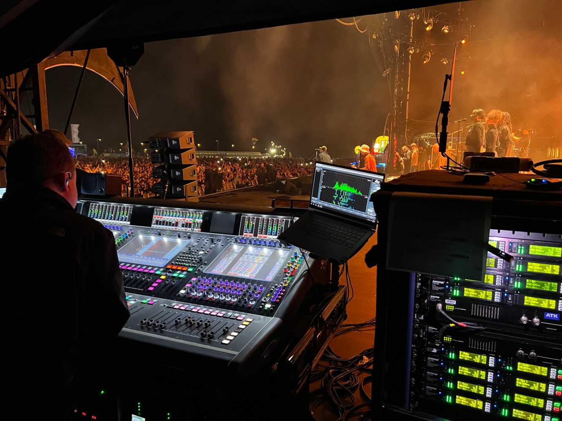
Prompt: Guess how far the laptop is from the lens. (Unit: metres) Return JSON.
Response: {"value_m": 1.99}

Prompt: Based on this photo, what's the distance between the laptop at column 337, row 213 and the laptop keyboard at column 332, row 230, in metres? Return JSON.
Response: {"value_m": 0.12}

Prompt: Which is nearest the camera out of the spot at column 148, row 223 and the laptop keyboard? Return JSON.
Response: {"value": "laptop keyboard"}

